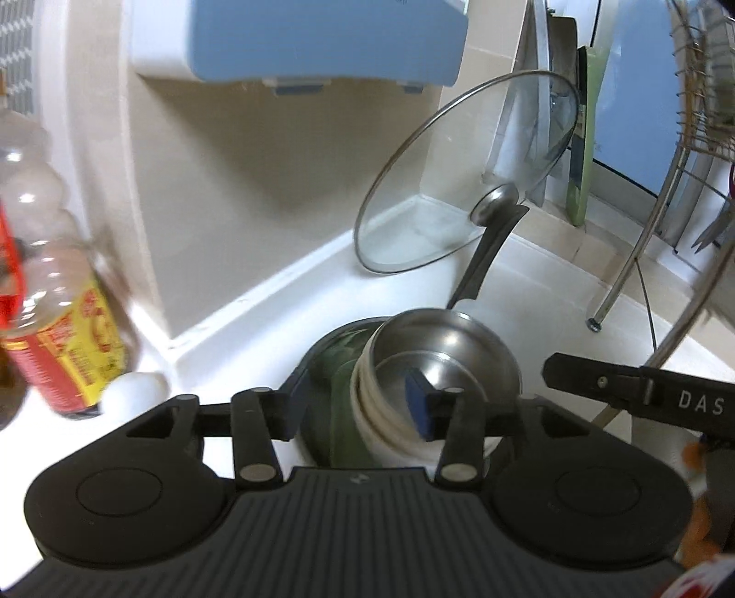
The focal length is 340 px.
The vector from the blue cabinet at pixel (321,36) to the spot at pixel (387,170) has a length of 5.2 inches.
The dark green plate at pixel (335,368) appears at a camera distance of 12.0 inches.
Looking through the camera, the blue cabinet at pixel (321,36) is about 5.5 inches away.
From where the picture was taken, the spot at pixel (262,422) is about 3.2 inches away.
